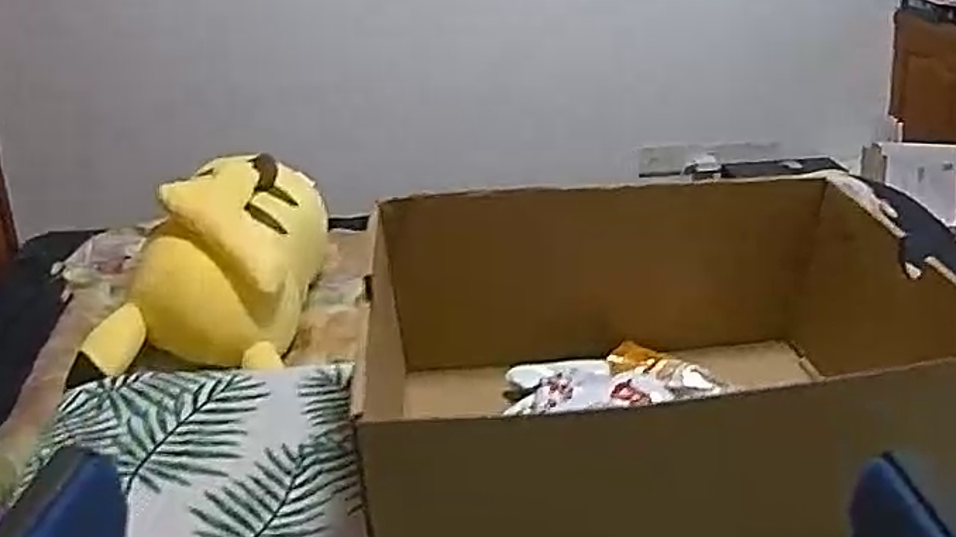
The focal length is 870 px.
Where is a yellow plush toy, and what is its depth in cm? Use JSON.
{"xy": [220, 279], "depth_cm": 102.4}
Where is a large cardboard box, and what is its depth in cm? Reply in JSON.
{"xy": [784, 285], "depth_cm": 58.9}
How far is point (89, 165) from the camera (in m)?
2.172
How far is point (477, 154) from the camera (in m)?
2.293
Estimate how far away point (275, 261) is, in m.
1.085
